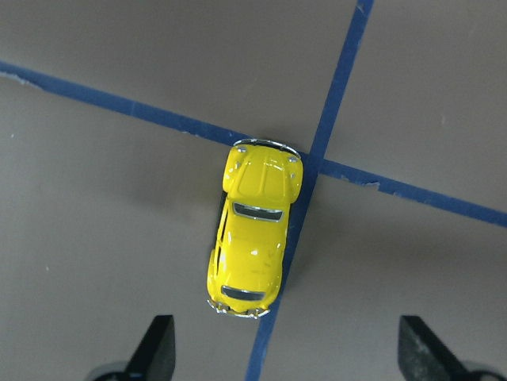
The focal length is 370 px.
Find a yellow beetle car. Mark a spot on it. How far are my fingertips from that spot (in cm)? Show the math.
Where the fingertips would meet: pixel (284, 323), depth ≈ 16.0 cm
Yellow beetle car: pixel (263, 175), depth ≈ 19.2 cm
Ahead = object depth - fingertip depth = 19.2 - 16.0 = 3.2 cm
Right of the fingertips ≈ -0.8 cm
Down from the fingertips ≈ -6.6 cm
Straight-line distance = √(ahead² + right² + down²) = √(3.2² + (-0.8)² + (-6.6)²) = 7.4 cm
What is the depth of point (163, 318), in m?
0.141
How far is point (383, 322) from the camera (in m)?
0.238
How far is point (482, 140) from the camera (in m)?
0.227
